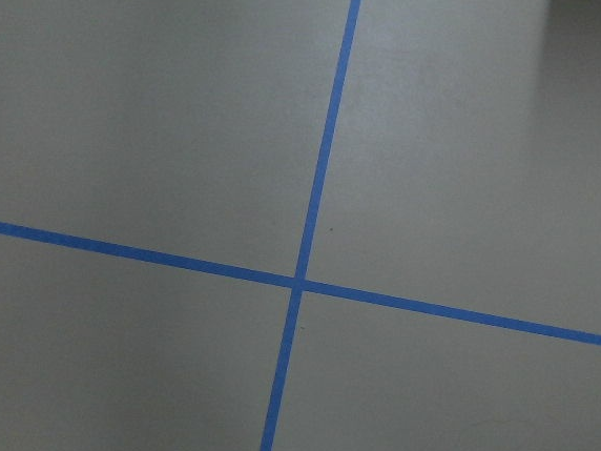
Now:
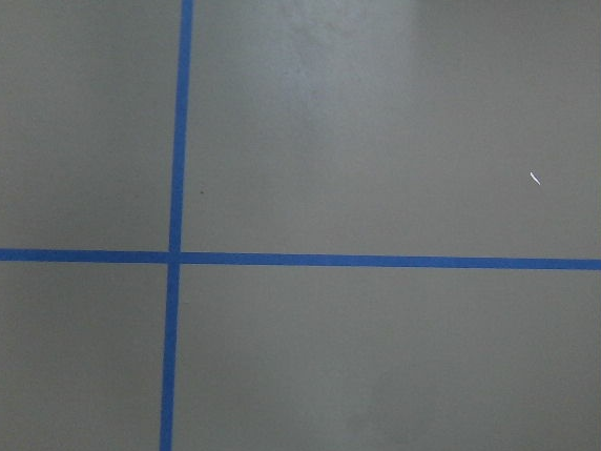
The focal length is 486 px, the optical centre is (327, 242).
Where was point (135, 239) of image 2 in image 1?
[266, 261]
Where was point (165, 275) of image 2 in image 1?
[288, 299]
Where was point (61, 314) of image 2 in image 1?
[190, 320]
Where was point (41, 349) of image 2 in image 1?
[166, 350]
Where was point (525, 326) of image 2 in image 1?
out of view
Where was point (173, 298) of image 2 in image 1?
[292, 320]
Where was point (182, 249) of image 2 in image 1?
[306, 277]
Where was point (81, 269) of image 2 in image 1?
[215, 281]
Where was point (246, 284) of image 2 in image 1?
[358, 318]
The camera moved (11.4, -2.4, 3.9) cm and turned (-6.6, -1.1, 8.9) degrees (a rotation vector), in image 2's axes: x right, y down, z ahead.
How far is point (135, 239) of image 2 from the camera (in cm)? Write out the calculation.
Match in image 1: (266, 261)
Lens distortion: small
Corrected for the turn = (266, 261) rotated by (6.6, 1.1, -8.9) degrees = (275, 214)
Disparity in x = 275 - 135 = 140 px
Pixels from centre = 275 - 327 = -52 px
Depth = (focal length * move right - pixels from centre * move ahead) / disparity = (486 * 11.4 - (-52) * 3.9) / 140 = (5540.4 - (-202.8)) / 140 = 5743.2 / 140 = 41.0 cm
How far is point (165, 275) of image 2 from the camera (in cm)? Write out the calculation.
Match in image 1: (288, 299)
Lens distortion: small
Corrected for the turn = (288, 299) rotated by (6.6, 1.1, -8.9) degrees = (302, 248)
Disparity in x = 302 - 165 = 137 px
Pixels from centre = 302 - 327 = -25 px
Depth = (focal length * move right - pixels from centre * move ahead) / disparity = (486 * 11.4 - (-25) * 3.9) / 137 = (5540.4 - (-97.5)) / 137 = 5637.9 / 137 = 41.2 cm
